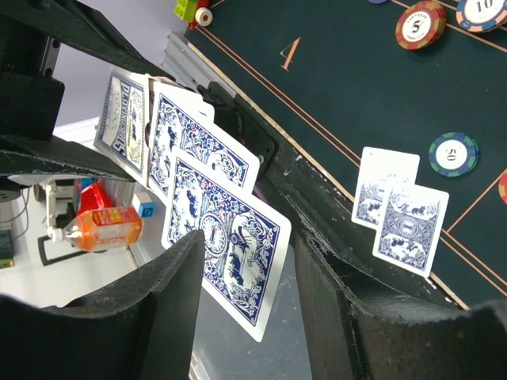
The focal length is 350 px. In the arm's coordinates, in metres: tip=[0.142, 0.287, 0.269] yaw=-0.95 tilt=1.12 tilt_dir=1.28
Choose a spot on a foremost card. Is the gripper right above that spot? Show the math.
Foremost card: at (225, 226)
Going straight down, the gripper lands at: (245, 255)
Gap right in the image ≈ -0.012 m
Gap up in the image ≈ 0.012 m
Image right, in the arm's axes = (cos(yaw), sin(yaw)) = (cos(-0.95), sin(-0.95)) = (0.582, -0.813)
Image up, in the arm's axes = (-sin(yaw), cos(yaw)) = (0.813, 0.582)
Move = gap right * image right + gap up * image up = -0.012 * (0.582, -0.813) + 0.012 * (0.813, 0.582) = (0.003, 0.017) m
Goal = tip + move = (0.142, 0.287) + (0.003, 0.017) = (0.145, 0.304) m
Distance to move = sqrt(0.003^2 + 0.017^2) = 0.017 m
Lined up (within 0.02 m)? 0.017 < 0.02, so yes
